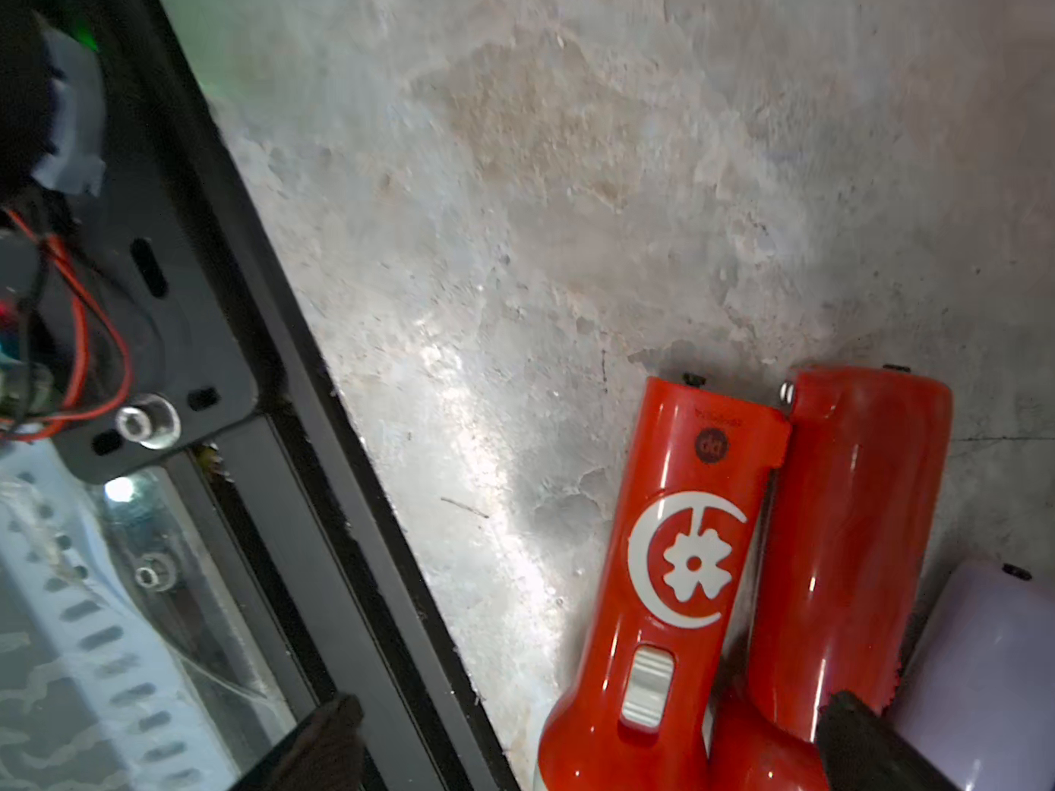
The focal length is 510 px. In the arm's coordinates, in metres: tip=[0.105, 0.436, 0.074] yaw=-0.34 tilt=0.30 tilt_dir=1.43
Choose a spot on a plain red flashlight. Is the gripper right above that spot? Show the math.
Plain red flashlight: pixel (844, 549)
Where the gripper would land: (591, 604)
Offset right in the picture ≈ 0.061 m
Offset up in the picture ≈ 0.019 m
Picture right, in the arm's axes = (cos(yaw), sin(yaw)) = (cos(-0.34), sin(-0.34)) = (0.943, -0.333)
Picture up, in the arm's axes = (-sin(yaw), cos(yaw)) = (0.333, 0.943)
Move = offset right * picture right + offset up * picture up = 0.061 * (0.943, -0.333) + 0.019 * (0.333, 0.943) = (0.064, -0.002) m
Goal = tip + move = (0.105, 0.436) + (0.064, -0.002) = (0.169, 0.434) m
Distance to move = sqrt(0.064^2 + (-0.002)^2) = 0.064 m
Lined up (within 0.02 m)? 0.064 >= 0.02, so no
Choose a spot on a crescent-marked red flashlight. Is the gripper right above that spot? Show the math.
Crescent-marked red flashlight: pixel (664, 611)
Where the gripper would land: (591, 604)
Offset right in the picture ≈ 0.019 m
Offset up in the picture ≈ 0.003 m
Picture right, in the arm's axes = (cos(yaw), sin(yaw)) = (cos(-0.34), sin(-0.34)) = (0.943, -0.333)
Picture up, in the arm's axes = (-sin(yaw), cos(yaw)) = (0.333, 0.943)
Move = offset right * picture right + offset up * picture up = 0.019 * (0.943, -0.333) + 0.003 * (0.333, 0.943) = (0.019, -0.003) m
Goal = tip + move = (0.105, 0.436) + (0.019, -0.003) = (0.124, 0.433) m
Distance to move = sqrt(0.019^2 + (-0.003)^2) = 0.019 m
Lined up (within 0.02 m)? 0.019 < 0.02, so yes
